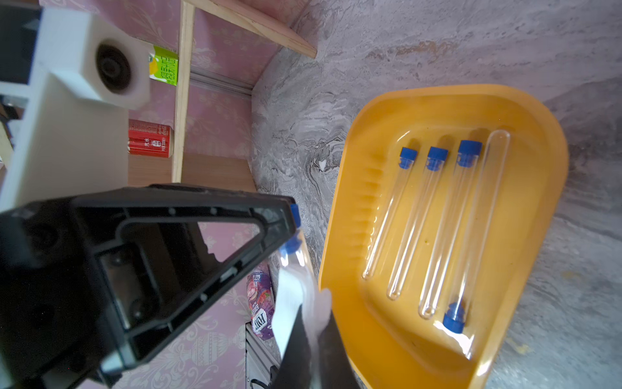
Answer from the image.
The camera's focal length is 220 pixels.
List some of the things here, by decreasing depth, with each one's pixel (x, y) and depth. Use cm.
1. purple snack bag: [261, 301], 51.6 cm
2. red can: [145, 138], 43.3 cm
3. wooden shelf: [179, 148], 42.5 cm
4. yellow plastic tray: [386, 342], 23.8 cm

